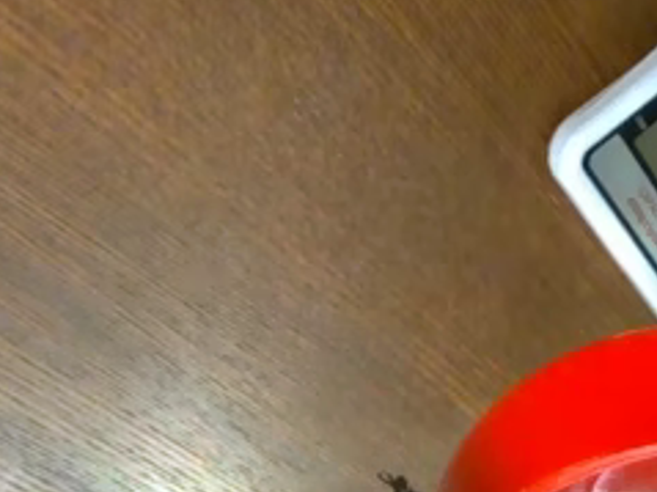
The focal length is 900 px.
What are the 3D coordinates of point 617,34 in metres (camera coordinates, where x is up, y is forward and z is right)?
(0.063, 0.255, 0.086)

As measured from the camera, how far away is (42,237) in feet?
0.76

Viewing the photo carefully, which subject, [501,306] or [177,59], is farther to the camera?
[501,306]

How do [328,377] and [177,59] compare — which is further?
[328,377]

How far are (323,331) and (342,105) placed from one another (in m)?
0.07

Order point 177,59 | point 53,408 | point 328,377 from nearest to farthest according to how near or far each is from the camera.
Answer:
1. point 177,59
2. point 53,408
3. point 328,377

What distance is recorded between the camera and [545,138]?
263mm

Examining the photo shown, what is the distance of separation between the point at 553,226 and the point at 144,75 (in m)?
0.13

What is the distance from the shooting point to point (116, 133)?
22.5 cm

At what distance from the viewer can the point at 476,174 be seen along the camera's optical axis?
260 millimetres

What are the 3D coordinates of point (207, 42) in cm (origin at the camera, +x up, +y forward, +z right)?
(5.0, 22.2, -2.9)

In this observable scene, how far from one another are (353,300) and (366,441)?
0.05m

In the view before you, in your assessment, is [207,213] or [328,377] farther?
[328,377]

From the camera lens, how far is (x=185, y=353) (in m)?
0.26

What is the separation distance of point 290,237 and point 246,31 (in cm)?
5.8

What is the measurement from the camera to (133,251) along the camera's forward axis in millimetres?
239

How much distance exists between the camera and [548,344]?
0.971 feet

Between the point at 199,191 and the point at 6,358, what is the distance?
0.213 ft

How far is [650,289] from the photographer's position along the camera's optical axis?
28.1 centimetres

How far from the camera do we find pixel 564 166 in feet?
0.83

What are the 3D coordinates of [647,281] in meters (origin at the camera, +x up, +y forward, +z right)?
(-0.012, 0.279, 0.104)

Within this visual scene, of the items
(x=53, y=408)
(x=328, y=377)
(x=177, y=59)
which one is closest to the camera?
(x=177, y=59)

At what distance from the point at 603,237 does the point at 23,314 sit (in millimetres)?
165
